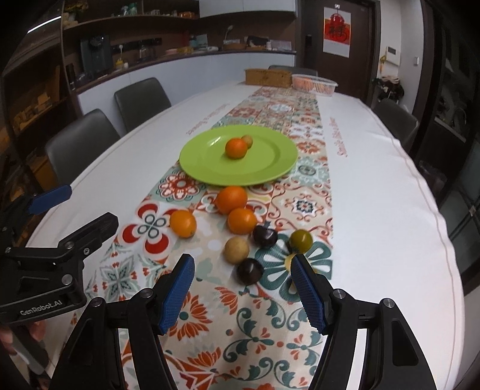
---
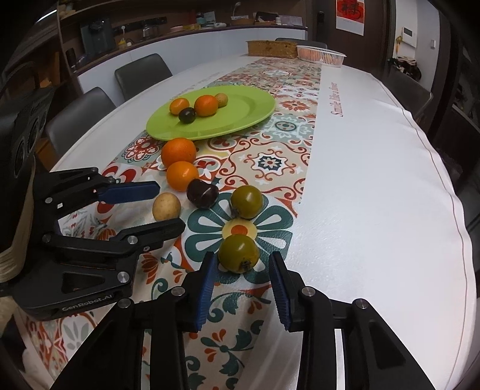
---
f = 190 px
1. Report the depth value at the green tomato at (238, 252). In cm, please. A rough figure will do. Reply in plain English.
Roughly 12 cm from the viewpoint.
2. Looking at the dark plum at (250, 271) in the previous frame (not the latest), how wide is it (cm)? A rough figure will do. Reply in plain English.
Just about 3 cm.
